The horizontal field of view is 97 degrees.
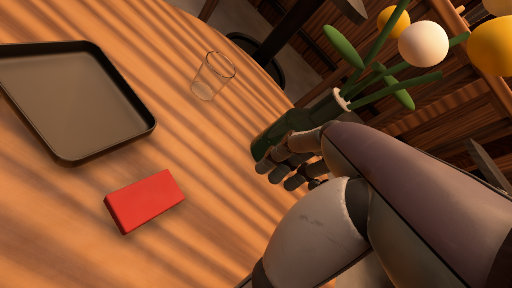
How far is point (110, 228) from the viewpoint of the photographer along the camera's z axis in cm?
28.6

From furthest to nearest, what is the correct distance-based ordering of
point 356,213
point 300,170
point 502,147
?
point 502,147 > point 300,170 > point 356,213

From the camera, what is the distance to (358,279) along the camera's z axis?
51.45 inches

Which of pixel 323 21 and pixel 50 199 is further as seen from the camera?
pixel 323 21

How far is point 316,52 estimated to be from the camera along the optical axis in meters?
2.301

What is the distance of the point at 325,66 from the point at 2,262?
8.523ft

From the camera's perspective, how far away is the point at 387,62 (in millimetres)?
2229

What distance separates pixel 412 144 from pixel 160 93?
3.051 m

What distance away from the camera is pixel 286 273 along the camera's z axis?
8.7cm

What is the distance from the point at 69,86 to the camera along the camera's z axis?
0.334 m

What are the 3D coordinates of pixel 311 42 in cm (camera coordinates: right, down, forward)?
(55.5, -101.5, 225.6)

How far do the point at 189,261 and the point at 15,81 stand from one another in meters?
0.335

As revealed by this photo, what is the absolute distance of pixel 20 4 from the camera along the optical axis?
13.77 inches

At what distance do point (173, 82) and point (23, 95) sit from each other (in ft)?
0.746

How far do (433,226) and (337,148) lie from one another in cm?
5.1

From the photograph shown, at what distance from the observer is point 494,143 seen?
1781 millimetres

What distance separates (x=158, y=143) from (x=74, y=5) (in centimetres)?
30.0

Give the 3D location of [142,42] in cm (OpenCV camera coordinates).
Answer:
(-23.5, -21.0, 46.7)

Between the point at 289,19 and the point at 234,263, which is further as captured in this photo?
the point at 289,19

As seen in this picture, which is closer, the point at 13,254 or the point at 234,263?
the point at 13,254

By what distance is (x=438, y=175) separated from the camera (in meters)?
0.064

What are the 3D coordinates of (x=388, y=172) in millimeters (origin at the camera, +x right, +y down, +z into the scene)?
(42, 9, 72)

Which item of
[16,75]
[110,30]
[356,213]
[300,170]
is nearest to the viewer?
[356,213]
